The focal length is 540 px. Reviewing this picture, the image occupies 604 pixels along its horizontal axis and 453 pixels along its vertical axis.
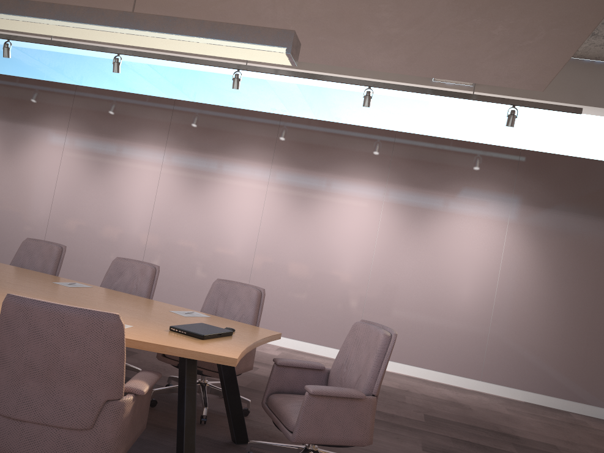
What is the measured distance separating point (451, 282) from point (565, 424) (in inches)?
77.4

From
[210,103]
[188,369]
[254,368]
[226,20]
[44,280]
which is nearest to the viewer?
[188,369]

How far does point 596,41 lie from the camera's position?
619 centimetres

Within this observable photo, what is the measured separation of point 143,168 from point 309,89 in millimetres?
2595

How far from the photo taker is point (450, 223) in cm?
684

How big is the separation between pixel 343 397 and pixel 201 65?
20.5 feet

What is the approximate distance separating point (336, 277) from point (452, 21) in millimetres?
3893

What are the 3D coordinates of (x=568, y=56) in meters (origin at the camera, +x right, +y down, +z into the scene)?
(1.99, -1.27, 4.03)

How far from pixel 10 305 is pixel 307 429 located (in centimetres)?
157

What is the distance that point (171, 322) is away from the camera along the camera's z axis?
322 centimetres

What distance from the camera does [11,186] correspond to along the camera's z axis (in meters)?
7.98

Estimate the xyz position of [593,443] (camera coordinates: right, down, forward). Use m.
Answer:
(2.80, 2.08, 5.21)

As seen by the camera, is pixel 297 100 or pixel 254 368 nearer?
pixel 254 368

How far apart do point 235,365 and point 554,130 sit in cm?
599

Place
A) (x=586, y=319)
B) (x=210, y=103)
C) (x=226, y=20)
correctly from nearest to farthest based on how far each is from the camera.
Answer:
1. (x=226, y=20)
2. (x=586, y=319)
3. (x=210, y=103)

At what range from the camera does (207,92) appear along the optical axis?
7.90 metres

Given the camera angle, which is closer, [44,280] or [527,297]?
[44,280]

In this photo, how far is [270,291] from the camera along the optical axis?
23.6 feet

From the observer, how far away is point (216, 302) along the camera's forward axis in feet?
14.4

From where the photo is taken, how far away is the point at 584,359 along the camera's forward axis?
6457 millimetres

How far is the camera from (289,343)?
7.11 meters

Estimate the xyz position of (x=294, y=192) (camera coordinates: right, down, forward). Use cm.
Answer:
(-10, -45, 723)

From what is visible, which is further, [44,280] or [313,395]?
[44,280]
